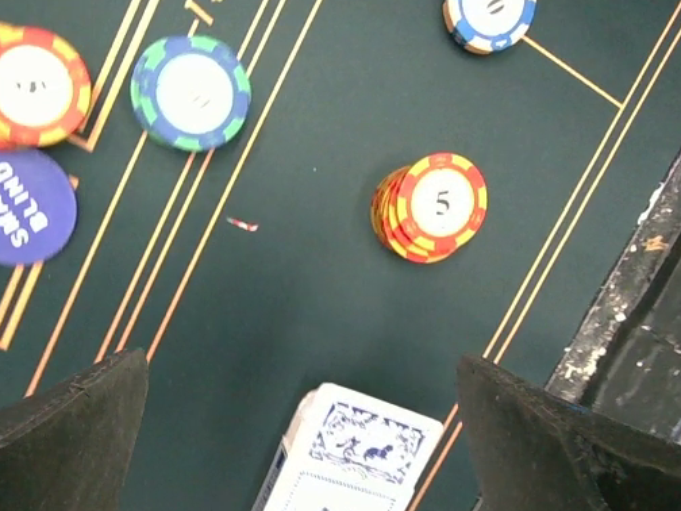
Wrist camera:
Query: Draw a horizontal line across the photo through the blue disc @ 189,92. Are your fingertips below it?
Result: Yes.
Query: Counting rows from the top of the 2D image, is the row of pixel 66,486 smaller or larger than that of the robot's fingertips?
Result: The row number is larger for pixel 66,486.
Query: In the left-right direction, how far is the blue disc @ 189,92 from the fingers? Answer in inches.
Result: Estimate: 1.6 inches left.
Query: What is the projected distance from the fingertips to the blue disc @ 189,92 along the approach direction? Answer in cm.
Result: The blue disc @ 189,92 is 10.0 centimetres ahead.
